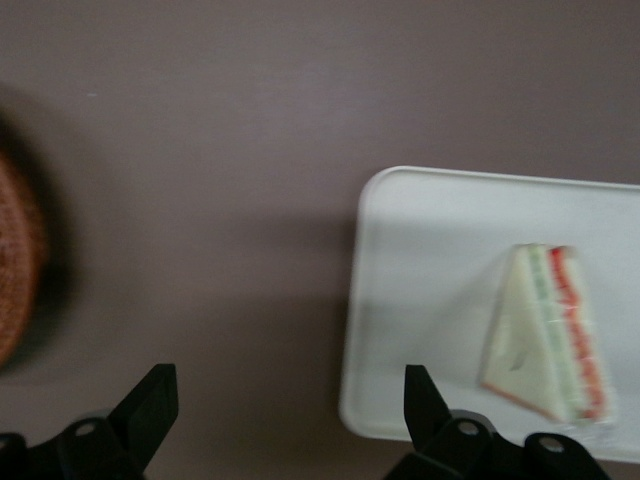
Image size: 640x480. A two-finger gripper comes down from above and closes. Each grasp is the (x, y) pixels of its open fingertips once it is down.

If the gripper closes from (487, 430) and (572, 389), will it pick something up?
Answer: No

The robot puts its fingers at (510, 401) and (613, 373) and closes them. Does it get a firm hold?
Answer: Yes

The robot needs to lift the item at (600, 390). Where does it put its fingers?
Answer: [[522, 409], [607, 362]]

